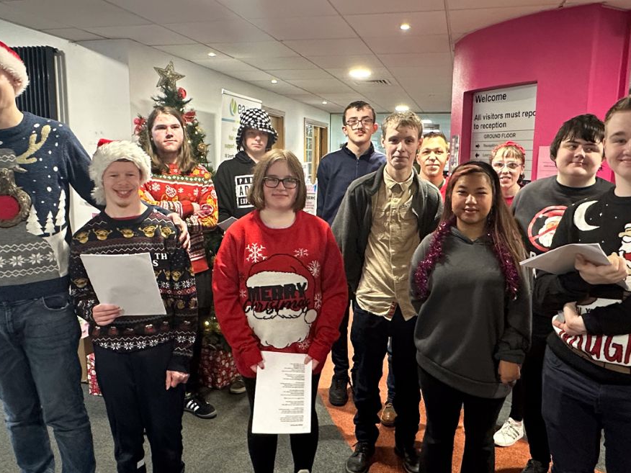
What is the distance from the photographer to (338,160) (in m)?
2.84

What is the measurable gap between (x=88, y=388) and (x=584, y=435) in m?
2.92

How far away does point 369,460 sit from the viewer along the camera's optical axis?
2162mm

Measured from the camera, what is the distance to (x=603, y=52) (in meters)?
3.33

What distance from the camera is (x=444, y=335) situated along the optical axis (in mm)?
1592

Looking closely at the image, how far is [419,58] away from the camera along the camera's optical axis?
509cm

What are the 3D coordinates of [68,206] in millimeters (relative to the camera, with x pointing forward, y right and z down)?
(1692, -920, -110)

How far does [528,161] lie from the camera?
3.85 metres

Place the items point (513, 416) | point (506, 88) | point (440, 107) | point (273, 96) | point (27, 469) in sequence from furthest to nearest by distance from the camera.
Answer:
point (440, 107)
point (273, 96)
point (506, 88)
point (513, 416)
point (27, 469)

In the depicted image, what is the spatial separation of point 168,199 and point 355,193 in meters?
0.99

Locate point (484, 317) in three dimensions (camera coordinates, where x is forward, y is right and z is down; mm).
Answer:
(1539, 579, 276)

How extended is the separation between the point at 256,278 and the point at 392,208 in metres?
0.72

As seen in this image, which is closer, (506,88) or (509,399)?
(509,399)

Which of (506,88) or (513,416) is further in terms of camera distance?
(506,88)

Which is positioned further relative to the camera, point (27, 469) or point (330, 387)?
point (330, 387)

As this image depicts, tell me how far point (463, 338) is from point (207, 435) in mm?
1634

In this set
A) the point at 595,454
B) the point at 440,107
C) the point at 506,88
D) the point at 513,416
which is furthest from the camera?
the point at 440,107

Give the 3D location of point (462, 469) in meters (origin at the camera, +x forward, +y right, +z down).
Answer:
(1.68, 0.55, 0.87)

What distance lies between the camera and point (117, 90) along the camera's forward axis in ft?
14.8

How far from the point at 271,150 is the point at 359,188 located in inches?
20.1

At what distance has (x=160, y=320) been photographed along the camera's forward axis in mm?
1634

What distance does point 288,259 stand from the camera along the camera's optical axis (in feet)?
5.38

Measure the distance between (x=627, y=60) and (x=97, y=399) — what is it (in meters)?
4.49
